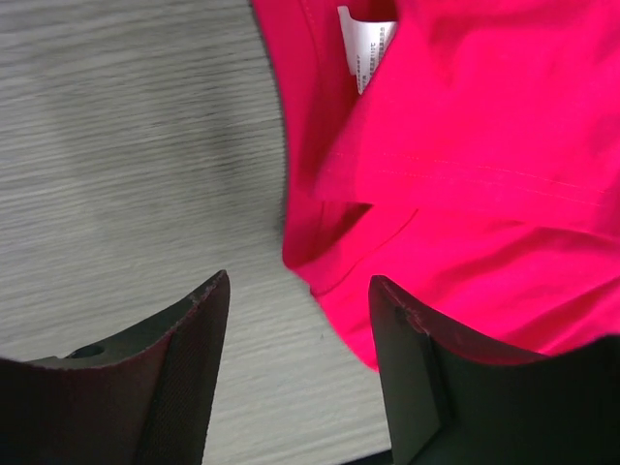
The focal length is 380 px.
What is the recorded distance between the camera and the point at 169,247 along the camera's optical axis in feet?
0.549

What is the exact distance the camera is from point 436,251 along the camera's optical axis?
0.193m

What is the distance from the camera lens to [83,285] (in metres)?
0.166

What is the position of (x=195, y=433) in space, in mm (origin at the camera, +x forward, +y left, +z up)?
(100, 31, -53)

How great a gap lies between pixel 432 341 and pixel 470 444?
0.021 m

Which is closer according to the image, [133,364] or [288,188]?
[133,364]

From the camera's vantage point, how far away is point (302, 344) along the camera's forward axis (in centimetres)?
20.8

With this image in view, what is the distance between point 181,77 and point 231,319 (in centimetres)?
11.3

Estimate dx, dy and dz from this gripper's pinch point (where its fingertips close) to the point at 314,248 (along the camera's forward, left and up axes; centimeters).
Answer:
(2.5, -0.5, 1.2)

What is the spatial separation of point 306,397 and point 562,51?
215mm

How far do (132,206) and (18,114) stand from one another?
0.160 feet

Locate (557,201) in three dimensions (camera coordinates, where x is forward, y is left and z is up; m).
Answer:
(0.185, -0.121, 0.016)

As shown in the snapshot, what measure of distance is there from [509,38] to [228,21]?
0.107 m

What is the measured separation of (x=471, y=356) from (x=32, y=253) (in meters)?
0.169

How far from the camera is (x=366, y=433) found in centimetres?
25.5

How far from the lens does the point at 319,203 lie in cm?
16.9

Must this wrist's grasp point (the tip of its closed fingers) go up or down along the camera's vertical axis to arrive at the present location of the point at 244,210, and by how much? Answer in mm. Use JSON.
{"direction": "up", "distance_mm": 29}

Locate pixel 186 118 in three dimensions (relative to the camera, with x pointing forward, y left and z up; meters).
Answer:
(0.146, 0.048, 0.045)

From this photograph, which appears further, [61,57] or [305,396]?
[305,396]

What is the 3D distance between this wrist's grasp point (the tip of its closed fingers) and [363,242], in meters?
0.044

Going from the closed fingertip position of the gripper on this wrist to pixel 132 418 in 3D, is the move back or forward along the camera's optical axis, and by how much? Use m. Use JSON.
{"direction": "back", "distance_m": 0.085}

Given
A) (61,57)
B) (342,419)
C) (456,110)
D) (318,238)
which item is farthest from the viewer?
(342,419)

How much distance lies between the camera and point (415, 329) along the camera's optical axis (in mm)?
90

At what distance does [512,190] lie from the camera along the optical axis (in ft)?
0.591

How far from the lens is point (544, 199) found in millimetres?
184

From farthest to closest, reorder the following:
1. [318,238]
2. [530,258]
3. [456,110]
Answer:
[530,258] → [318,238] → [456,110]

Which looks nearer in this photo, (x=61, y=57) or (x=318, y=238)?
(x=61, y=57)
